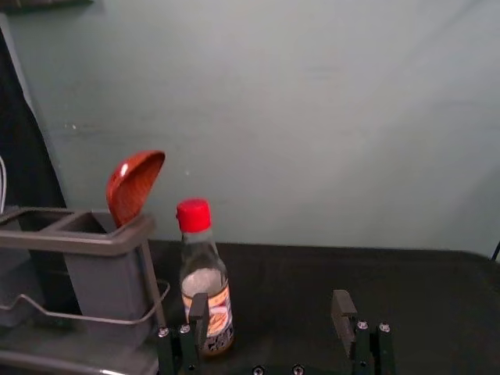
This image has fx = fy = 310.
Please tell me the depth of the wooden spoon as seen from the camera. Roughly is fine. About 11 inches
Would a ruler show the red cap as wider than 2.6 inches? No
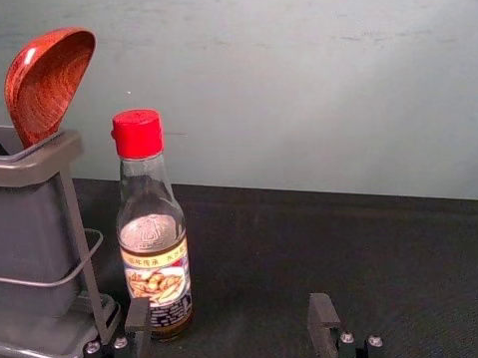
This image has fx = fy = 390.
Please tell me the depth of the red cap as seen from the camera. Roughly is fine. About 10 inches
